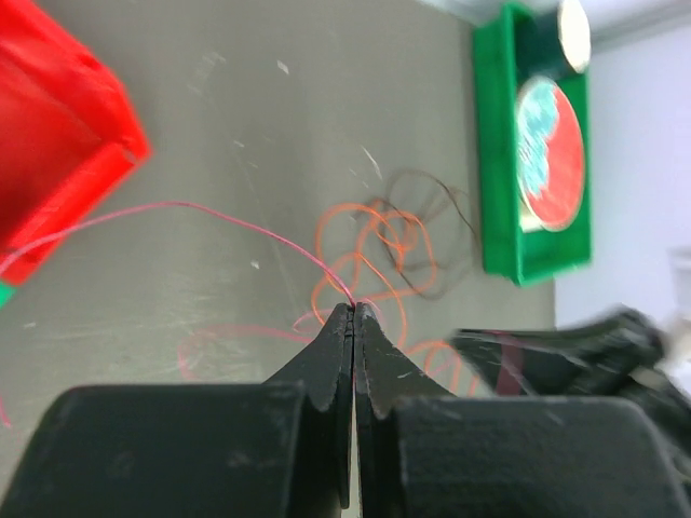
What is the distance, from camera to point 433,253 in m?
0.54

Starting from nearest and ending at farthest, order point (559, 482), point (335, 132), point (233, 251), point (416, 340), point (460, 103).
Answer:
point (559, 482)
point (233, 251)
point (335, 132)
point (416, 340)
point (460, 103)

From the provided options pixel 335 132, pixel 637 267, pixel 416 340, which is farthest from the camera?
pixel 637 267

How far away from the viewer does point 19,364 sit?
27.5 cm

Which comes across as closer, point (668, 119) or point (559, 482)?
point (559, 482)

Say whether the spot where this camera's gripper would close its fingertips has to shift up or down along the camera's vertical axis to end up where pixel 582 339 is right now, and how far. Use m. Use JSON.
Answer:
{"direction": "down", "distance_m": 0.033}

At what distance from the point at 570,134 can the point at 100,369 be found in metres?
0.71

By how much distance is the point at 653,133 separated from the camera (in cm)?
67.1

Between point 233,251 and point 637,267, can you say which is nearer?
point 233,251

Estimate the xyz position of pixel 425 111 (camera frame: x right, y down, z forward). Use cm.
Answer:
(9.3, -18.4, 52.3)

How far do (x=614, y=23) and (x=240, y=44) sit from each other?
0.64m

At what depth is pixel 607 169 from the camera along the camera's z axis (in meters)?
0.72

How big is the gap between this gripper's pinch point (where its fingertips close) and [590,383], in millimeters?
201

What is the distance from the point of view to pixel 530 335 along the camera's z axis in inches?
12.06

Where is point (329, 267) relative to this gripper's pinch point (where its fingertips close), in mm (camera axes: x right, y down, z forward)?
(-23, -12, 286)

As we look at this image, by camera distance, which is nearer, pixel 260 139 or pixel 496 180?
pixel 260 139

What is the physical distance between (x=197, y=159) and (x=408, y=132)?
261mm

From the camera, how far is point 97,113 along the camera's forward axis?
0.868ft

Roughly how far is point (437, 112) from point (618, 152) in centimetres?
38.5

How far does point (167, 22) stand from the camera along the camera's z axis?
32.7 cm

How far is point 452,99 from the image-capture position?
0.56 m

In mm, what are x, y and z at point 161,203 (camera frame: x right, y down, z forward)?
(-148, -44, 328)

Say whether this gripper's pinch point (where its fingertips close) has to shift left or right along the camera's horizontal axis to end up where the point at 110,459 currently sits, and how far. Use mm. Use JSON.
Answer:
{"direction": "left", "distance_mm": 19}

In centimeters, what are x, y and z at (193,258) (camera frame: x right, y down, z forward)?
(-12.9, -0.1, 34.6)

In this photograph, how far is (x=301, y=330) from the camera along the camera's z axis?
1.363 ft

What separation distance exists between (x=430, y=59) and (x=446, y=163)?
0.13m

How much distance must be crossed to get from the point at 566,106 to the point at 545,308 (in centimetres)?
33.7
